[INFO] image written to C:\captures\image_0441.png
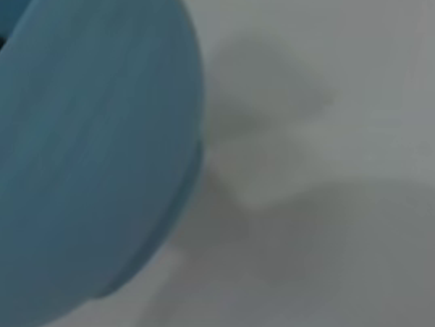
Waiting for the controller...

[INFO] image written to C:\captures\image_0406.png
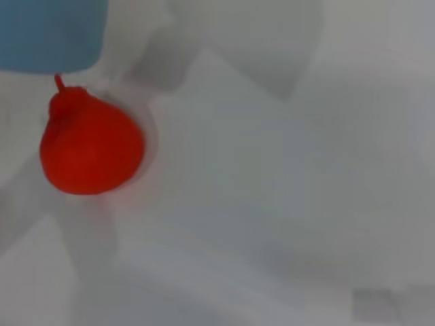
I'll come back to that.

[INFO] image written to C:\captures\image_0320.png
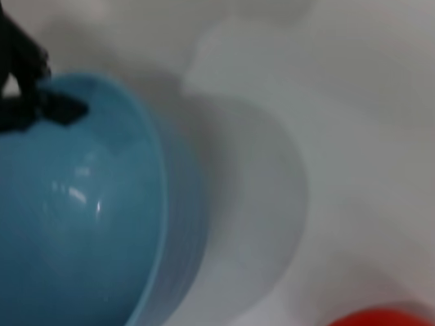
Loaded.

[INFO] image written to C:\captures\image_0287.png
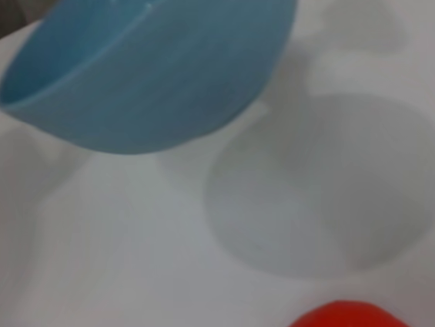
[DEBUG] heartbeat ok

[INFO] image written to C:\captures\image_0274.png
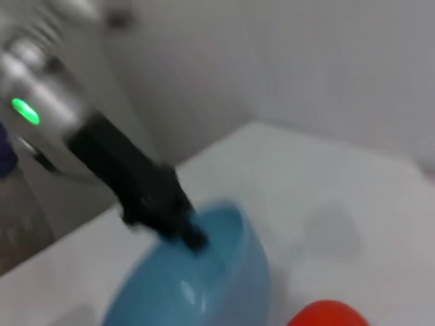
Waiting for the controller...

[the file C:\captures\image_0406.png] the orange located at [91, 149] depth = 30.3 centimetres
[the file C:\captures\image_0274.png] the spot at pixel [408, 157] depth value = 53.5 centimetres
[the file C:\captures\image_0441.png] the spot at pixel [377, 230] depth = 37.8 centimetres
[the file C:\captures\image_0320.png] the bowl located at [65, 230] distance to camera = 30.2 centimetres
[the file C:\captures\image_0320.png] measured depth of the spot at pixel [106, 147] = 29.8 centimetres
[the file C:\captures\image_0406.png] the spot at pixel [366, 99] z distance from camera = 27.2 centimetres
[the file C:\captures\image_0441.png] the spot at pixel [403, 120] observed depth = 42.2 centimetres
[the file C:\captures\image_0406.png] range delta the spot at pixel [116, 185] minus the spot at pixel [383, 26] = 4.2 centimetres
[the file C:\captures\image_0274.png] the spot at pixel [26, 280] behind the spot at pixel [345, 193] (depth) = 10.5 centimetres
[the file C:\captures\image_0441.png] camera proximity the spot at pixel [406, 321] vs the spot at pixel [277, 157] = the spot at pixel [406, 321]
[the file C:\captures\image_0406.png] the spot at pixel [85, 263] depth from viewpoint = 32.6 centimetres
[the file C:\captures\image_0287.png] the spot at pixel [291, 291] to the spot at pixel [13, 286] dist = 18.1 centimetres
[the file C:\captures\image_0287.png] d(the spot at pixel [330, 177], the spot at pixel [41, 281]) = 19.4 centimetres
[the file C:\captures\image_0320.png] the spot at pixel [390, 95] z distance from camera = 27.2 centimetres
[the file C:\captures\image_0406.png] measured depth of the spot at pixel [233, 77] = 31.5 centimetres
